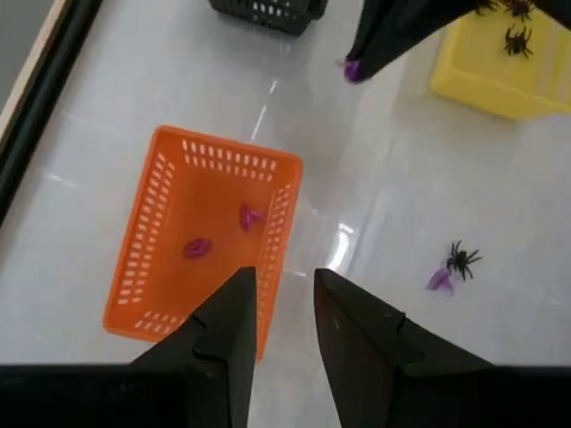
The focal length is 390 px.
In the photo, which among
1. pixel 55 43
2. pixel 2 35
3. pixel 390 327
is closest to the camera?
pixel 390 327

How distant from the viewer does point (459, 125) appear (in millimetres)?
368

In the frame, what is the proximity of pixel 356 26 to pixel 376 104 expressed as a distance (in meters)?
0.078

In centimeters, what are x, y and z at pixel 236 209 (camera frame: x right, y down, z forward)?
(-4.3, -0.4, 33.0)

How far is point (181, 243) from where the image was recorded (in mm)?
321

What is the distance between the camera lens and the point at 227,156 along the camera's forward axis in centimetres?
29.9

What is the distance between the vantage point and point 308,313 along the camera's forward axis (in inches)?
12.96

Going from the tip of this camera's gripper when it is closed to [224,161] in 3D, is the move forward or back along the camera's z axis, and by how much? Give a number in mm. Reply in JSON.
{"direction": "forward", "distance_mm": 198}

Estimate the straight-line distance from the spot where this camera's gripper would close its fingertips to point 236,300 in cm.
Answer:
3.0

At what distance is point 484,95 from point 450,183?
3.05 inches

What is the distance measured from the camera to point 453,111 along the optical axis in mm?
369

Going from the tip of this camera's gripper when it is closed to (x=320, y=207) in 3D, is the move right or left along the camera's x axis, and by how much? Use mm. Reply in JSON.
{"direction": "right", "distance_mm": 29}

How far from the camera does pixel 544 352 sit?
1.141 ft

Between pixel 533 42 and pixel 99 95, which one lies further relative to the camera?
pixel 533 42

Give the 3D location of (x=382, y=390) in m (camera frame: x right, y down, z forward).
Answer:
(0.016, 0.030, 0.066)

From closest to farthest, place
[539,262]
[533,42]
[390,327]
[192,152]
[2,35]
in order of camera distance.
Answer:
[390,327], [192,152], [539,262], [533,42], [2,35]

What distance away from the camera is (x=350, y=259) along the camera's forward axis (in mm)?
339

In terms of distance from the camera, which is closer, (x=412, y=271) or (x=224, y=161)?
(x=224, y=161)

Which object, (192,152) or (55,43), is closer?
(192,152)

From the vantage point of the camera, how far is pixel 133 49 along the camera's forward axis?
1.128 feet

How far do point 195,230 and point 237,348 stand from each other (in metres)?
0.268

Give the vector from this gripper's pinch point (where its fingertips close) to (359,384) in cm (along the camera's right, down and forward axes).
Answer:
(1.4, 1.3, -3.4)

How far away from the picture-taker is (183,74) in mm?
346

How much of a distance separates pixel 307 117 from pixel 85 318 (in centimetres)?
26.0

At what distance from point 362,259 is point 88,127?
0.880 feet

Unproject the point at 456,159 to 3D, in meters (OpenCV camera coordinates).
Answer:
(0.153, -0.049, 0.363)

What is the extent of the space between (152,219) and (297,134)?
5.82 inches
